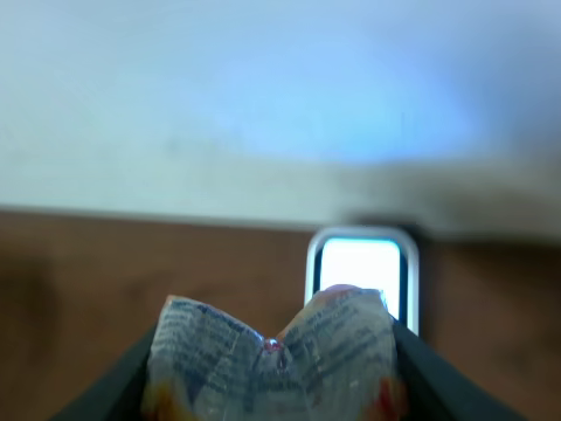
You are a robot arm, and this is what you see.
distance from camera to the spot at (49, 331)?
46.6 cm.
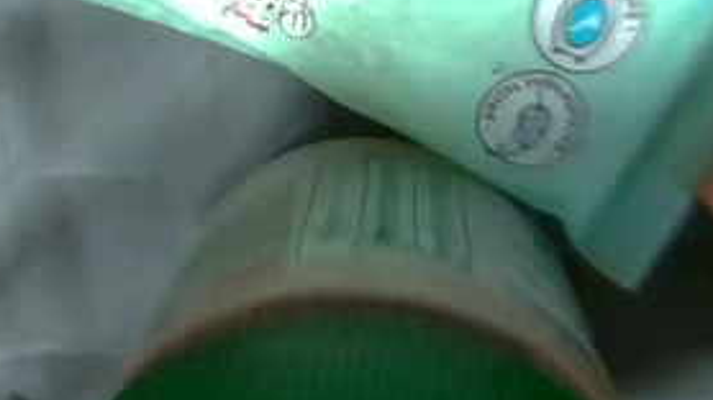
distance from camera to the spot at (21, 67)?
14.0 cm.
